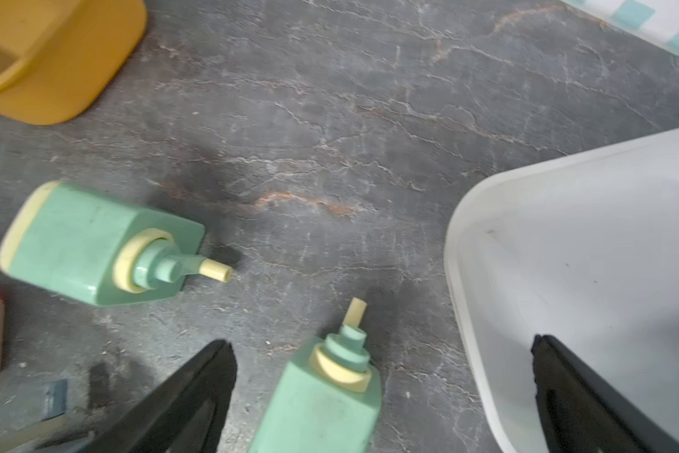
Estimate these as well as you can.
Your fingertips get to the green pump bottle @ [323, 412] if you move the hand 1.1 inches left, 2.7 inches down and 1.0 inches forward.
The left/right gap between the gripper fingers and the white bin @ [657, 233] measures 8.8 inches right.
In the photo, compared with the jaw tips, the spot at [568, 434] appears lower.
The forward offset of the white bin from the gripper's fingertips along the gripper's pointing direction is 5.7 inches.
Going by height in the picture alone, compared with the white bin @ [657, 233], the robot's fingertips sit lower.
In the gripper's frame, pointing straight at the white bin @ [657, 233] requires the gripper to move down.
